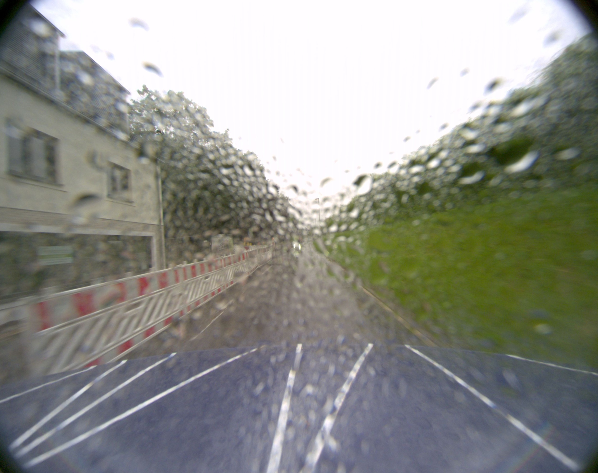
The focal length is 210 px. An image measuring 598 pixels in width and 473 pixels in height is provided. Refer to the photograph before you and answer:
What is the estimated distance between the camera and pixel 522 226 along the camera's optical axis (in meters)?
3.98

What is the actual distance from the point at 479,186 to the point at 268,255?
34.0ft

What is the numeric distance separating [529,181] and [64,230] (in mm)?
12896

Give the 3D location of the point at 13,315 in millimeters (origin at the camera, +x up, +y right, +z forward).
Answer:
(-1753, -6597, 4836)

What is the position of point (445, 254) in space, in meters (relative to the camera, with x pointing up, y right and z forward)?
(-0.39, 3.53, 5.11)

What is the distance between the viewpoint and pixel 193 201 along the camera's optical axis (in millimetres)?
16797

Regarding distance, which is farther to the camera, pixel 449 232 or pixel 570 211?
pixel 449 232

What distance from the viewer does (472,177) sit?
7.01 metres

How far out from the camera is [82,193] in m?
6.53

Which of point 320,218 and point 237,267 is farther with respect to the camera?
point 320,218

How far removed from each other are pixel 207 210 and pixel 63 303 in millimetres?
11638

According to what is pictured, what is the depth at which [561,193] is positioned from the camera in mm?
4951

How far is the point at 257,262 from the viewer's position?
10.2 meters

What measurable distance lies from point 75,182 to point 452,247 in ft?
35.4

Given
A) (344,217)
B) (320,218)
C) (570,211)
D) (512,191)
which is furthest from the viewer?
(320,218)

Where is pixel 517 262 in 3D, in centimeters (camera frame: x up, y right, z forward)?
(-37, 351, 340)

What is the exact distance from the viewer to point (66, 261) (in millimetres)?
6152

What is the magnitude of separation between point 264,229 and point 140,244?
865 inches

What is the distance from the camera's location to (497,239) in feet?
13.3

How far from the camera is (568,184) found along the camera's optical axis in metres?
4.85

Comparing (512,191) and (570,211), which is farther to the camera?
(512,191)

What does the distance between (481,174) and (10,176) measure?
12.7 metres

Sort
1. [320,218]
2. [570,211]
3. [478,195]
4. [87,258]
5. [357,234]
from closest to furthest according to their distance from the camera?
[570,211] < [478,195] < [87,258] < [357,234] < [320,218]
